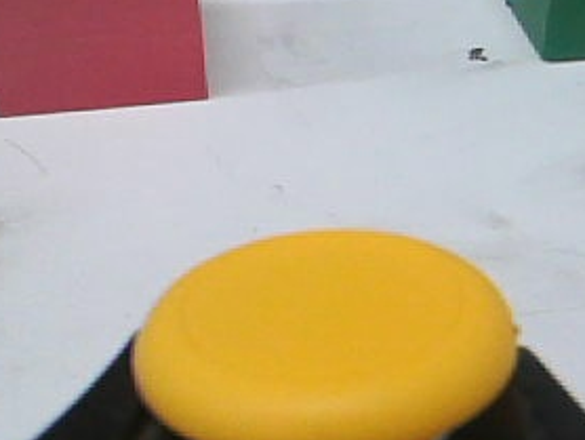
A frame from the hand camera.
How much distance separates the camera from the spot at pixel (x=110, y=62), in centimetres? It's roughly 28 cm from the lens.
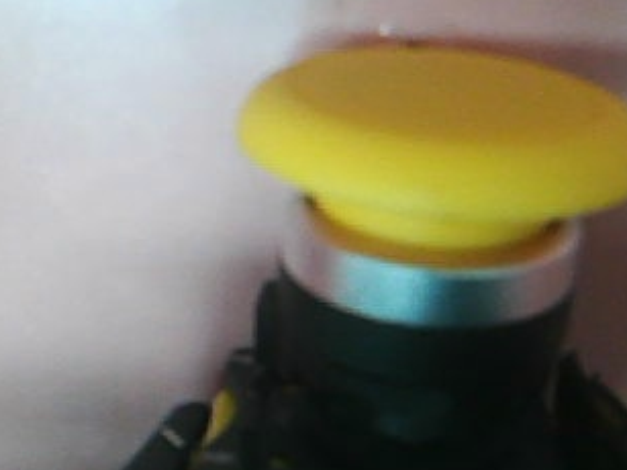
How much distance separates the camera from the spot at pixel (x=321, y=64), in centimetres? It's roughly 10 cm from the lens.
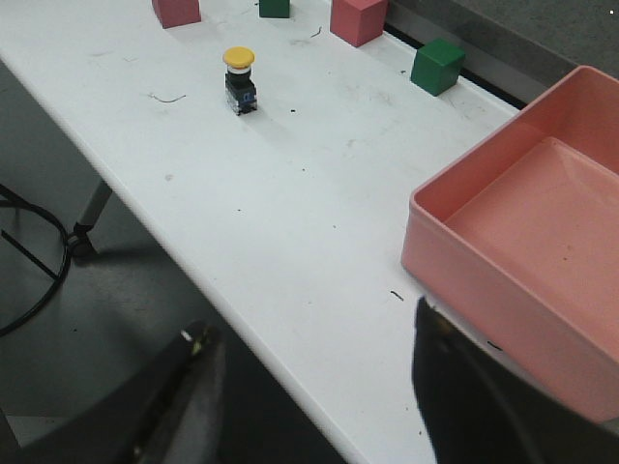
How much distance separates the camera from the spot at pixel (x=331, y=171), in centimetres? It's roughly 57 cm from the lens.
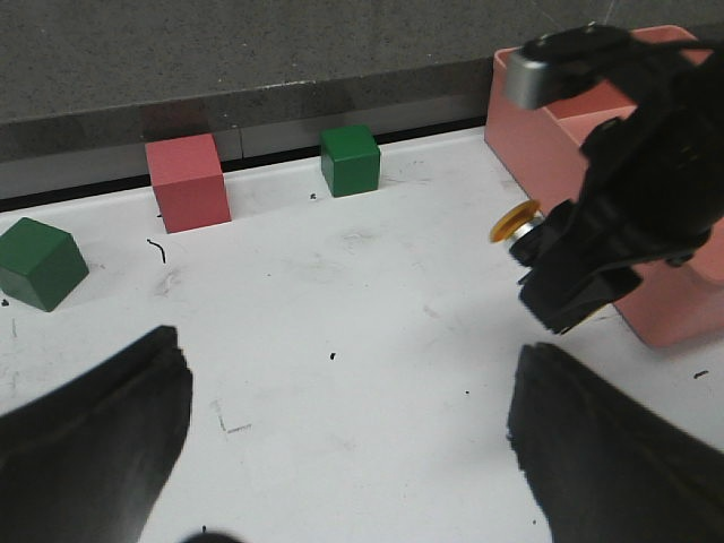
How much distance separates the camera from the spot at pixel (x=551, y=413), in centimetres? It's roughly 10 cm from the lens.
